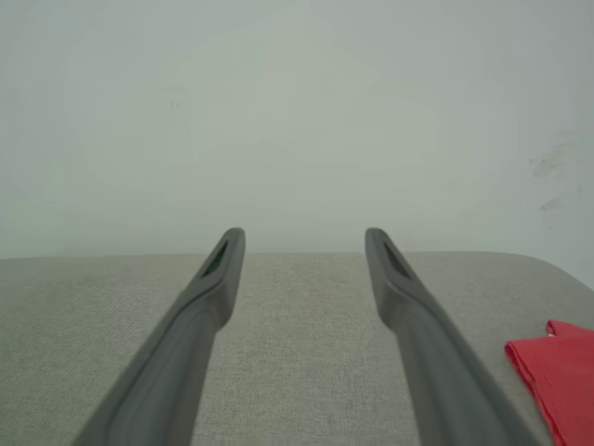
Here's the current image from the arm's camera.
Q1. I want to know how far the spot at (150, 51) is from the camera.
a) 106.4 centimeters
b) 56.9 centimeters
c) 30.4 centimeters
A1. b)

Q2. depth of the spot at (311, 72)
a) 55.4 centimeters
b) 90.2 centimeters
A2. a)

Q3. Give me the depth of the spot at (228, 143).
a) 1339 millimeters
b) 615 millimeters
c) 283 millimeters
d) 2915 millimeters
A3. b)

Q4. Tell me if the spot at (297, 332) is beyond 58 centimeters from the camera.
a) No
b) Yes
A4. a)

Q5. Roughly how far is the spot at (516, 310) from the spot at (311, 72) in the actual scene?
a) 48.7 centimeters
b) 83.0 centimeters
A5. a)

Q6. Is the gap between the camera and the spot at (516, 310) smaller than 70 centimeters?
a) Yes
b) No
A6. a)

